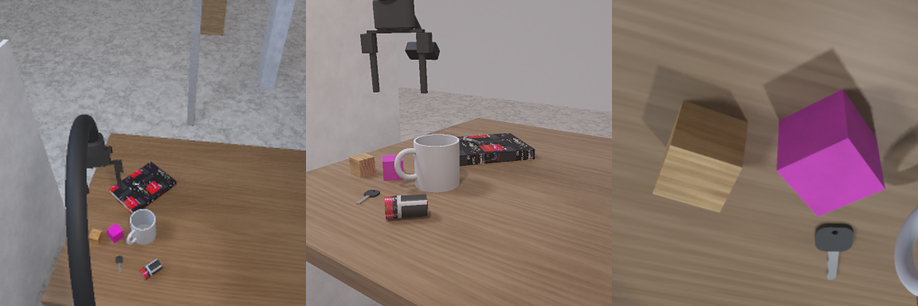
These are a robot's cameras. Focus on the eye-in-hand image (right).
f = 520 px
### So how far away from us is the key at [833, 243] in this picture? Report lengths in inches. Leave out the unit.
12.7

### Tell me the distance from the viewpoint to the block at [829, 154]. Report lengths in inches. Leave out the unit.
9.0

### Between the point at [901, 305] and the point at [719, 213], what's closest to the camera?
point at [719, 213]

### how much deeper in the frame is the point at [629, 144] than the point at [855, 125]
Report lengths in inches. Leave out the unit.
1.5

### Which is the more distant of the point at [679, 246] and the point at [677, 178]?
point at [679, 246]

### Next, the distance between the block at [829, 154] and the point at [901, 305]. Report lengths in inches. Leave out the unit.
7.6

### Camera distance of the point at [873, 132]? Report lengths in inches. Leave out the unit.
10.5

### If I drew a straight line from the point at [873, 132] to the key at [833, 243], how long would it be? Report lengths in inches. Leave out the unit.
3.5

